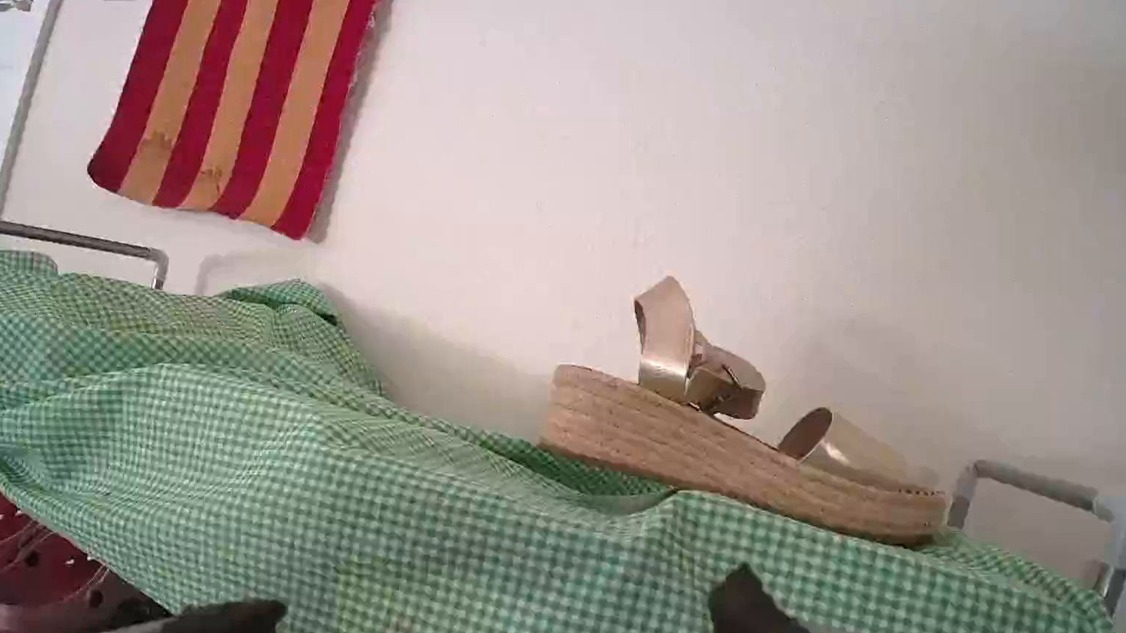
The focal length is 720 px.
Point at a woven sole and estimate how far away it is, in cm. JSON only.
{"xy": [615, 423], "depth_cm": 42.3}
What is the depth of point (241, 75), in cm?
83.2
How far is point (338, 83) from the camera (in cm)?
77.8
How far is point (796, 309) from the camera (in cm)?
62.3
